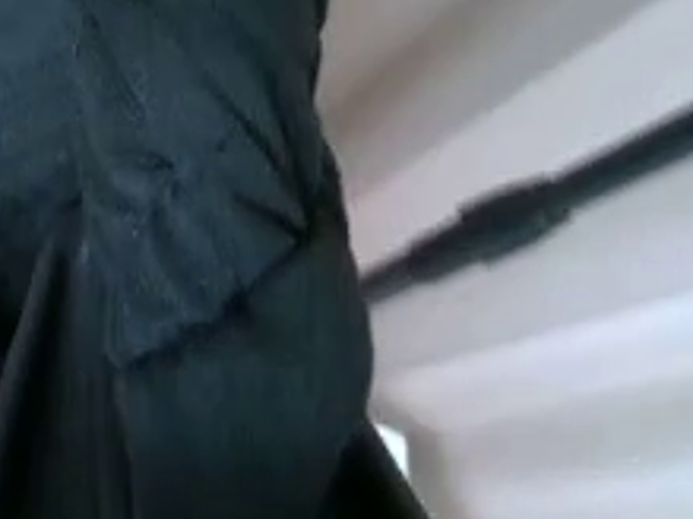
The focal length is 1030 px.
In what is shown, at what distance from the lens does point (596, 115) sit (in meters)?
1.050

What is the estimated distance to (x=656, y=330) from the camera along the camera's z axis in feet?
3.687

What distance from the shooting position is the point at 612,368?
1189 mm

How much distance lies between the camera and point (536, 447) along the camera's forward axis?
51.95 inches

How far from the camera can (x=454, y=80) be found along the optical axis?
111.4 centimetres

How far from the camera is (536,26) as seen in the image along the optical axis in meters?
1.024

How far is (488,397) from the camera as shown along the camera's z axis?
1.335m

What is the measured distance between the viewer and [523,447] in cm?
133.2

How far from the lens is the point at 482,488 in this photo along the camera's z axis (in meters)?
1.420
